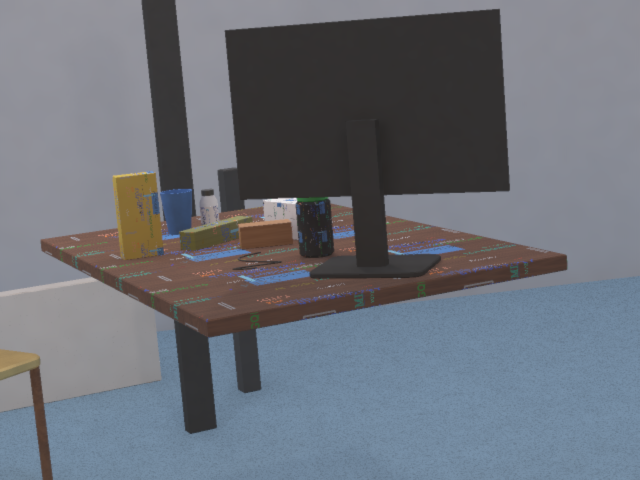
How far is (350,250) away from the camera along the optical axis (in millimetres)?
2696

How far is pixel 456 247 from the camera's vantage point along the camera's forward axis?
263.5 cm

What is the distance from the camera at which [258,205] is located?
5755 mm

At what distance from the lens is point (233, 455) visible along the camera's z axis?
4066 mm

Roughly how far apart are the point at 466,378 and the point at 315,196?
91.24 inches

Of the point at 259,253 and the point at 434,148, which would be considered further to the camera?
the point at 259,253

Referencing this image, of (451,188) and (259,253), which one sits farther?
(259,253)

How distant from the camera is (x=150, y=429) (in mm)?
4393

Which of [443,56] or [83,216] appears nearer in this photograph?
[443,56]

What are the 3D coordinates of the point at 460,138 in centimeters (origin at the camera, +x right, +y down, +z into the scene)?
(25.2, -18.2, 238.7)

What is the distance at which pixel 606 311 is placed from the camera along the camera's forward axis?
215.59 inches

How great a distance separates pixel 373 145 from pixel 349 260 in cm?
24.8

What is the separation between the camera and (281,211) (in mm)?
2893

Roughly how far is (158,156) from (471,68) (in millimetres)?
1977

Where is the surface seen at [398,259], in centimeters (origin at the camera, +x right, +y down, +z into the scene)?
(14.8, 3.7, 250.8)

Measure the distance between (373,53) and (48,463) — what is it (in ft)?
5.771

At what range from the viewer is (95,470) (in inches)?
158.74
